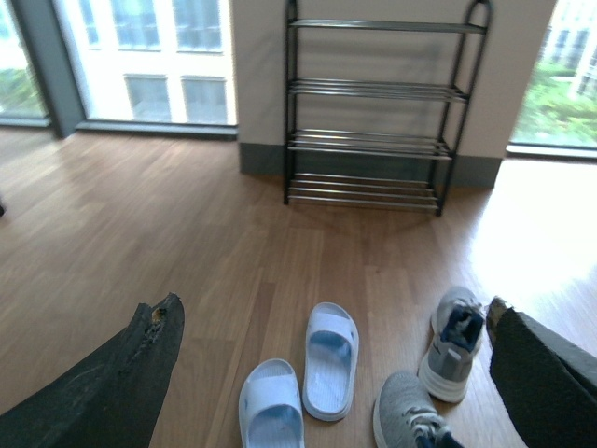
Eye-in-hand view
**Find the difference in distance from the camera, the surface at <141, 147> versus the surface at <33, 276>. I need it in inches. Round it.**
24

**What is the distance between the camera and the surface at <304, 402>? I need it in inches. Round it.**
24

**Report the point-to-point distance between the surface at <496, 371> and the surface at <304, 402>. I need it in inches. Round it.**
23

